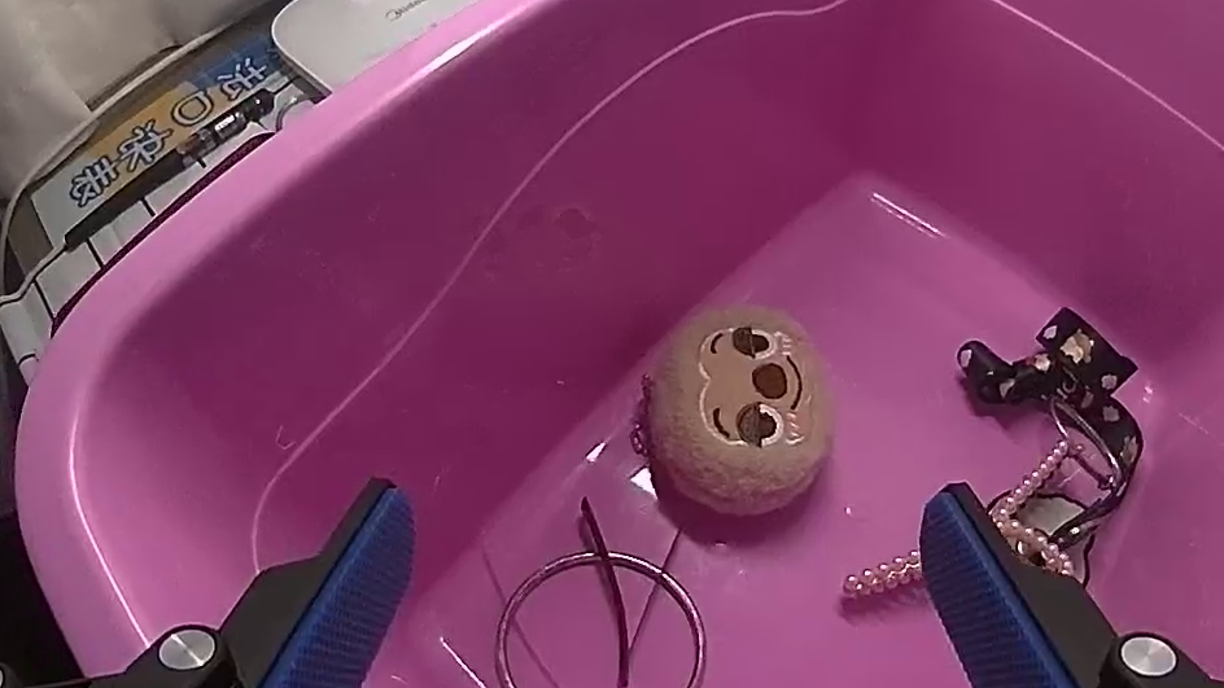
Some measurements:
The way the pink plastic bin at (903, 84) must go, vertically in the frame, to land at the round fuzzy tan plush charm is down.
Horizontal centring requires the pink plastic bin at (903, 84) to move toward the left.
